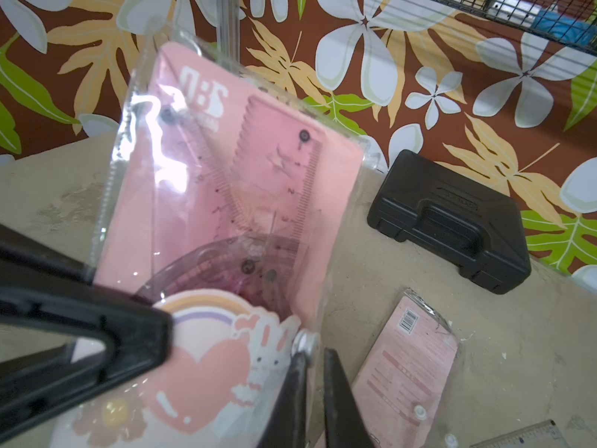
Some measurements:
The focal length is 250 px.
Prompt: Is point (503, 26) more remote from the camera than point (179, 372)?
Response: Yes

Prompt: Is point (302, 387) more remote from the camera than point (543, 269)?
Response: No

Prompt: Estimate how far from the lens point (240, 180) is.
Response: Point (240, 180) appears at a camera distance of 3.5 inches.

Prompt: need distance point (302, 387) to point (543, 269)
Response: Measured point to point, point (302, 387) and point (543, 269) are 21.9 inches apart.

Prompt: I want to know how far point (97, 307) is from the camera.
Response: Point (97, 307) has a depth from the camera of 2.8 inches.

